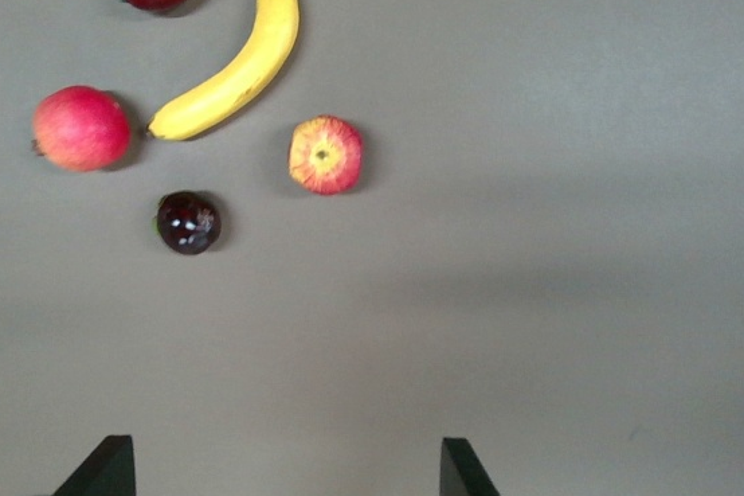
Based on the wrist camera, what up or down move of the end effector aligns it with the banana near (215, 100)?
up: 18.5cm
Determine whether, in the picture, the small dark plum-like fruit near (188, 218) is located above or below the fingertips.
above
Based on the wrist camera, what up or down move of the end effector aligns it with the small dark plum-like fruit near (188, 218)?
up: 8.0cm
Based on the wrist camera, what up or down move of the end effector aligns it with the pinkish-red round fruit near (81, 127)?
up: 15.8cm
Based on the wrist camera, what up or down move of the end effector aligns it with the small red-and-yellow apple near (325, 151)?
up: 13.7cm
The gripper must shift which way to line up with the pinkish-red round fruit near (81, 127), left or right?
left
